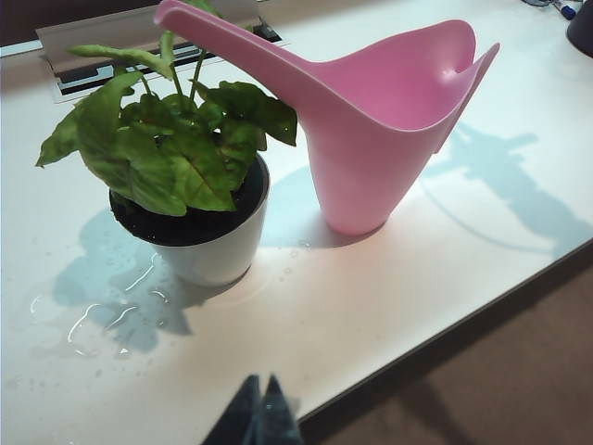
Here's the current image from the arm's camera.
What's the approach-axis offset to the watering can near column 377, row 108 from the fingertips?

361 millimeters

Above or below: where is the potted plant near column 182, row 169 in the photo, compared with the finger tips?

above

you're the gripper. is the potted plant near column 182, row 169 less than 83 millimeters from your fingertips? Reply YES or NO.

NO

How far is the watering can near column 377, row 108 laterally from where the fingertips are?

79 millimeters to the right

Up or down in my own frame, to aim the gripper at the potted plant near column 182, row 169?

down

